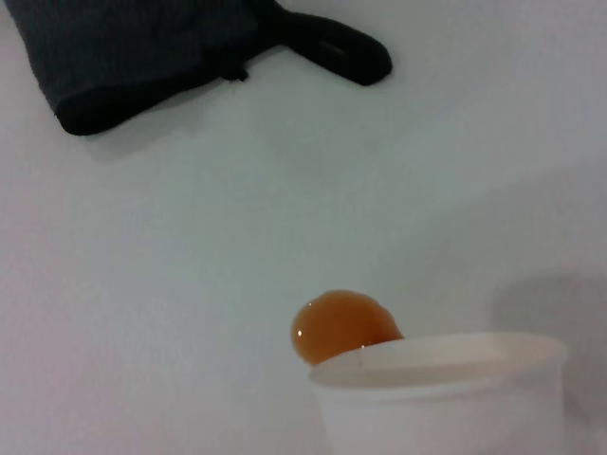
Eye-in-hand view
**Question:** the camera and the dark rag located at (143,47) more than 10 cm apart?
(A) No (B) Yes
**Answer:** B

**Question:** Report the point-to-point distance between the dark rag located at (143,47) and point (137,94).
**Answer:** 1.8 cm

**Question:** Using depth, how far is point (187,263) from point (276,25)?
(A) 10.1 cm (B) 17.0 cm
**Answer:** A

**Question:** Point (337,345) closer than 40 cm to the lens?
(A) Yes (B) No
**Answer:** A

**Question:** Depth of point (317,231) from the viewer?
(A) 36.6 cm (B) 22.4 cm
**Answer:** B

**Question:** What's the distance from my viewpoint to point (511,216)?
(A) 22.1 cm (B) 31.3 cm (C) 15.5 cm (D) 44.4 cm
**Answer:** A

